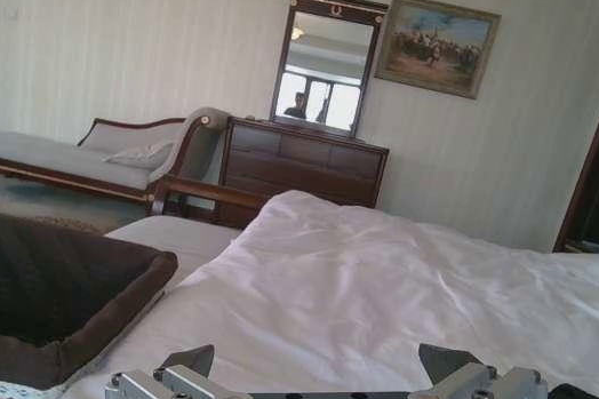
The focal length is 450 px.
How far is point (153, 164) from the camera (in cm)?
308.4
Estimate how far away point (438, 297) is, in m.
0.825
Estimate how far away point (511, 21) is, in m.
3.327
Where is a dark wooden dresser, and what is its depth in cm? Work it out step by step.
Location: (270, 158)
Endpoints: (225, 150), (381, 180)
Span in the image = √((381 − 225)² + (180 − 150)²) = 159 px
True span ≈ 112.8 cm
Depth = focal length × true span ÷ span in the image = 450 × 112.8 ÷ 159 = 319.2 cm
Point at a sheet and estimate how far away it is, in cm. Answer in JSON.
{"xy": [322, 301], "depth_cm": 68.9}
